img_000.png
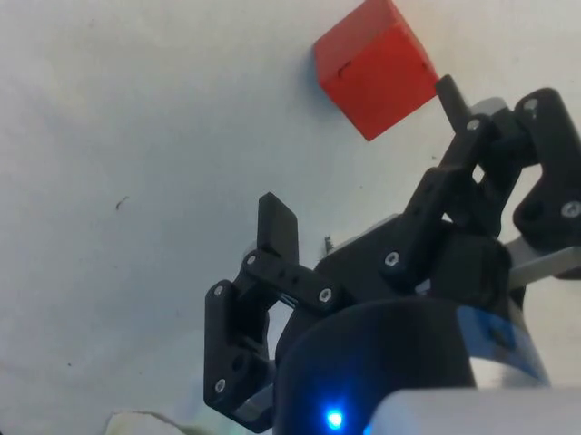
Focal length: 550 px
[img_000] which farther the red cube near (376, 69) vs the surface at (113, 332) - the surface at (113, 332)
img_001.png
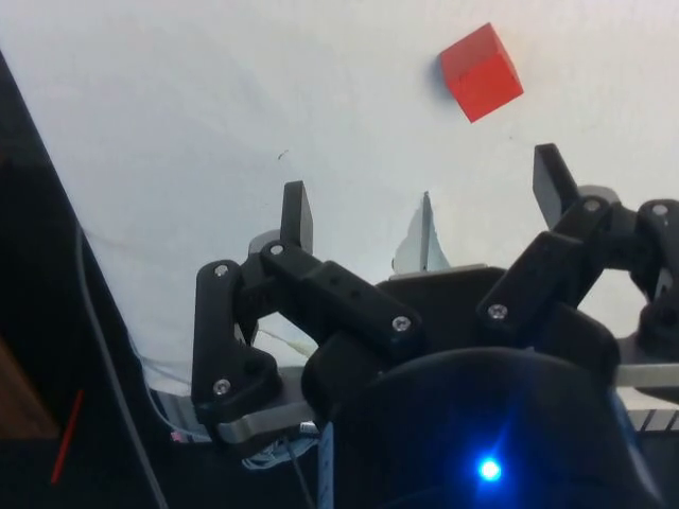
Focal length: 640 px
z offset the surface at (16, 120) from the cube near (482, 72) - 94.7 cm
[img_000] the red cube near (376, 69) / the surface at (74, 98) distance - 19.0 cm
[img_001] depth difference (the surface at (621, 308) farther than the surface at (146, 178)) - 14.5 cm
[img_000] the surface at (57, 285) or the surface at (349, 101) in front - the surface at (349, 101)
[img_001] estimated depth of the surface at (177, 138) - 63.7 cm
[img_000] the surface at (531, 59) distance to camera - 33.9 cm
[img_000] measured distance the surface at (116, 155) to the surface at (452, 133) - 22.8 cm
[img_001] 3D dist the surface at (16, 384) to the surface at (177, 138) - 58.9 cm
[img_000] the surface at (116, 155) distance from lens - 37.8 cm
